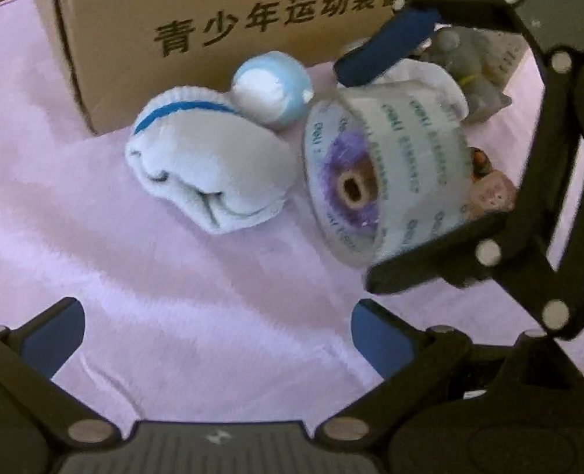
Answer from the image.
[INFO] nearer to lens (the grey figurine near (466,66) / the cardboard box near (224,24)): The cardboard box.
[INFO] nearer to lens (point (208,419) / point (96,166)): Point (208,419).
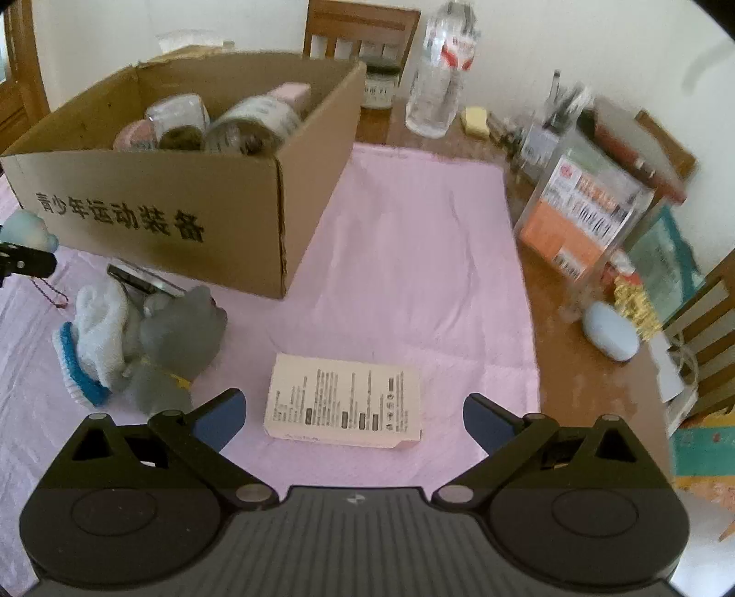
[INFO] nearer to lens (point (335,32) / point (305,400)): Point (305,400).
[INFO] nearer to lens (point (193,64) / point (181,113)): Point (181,113).
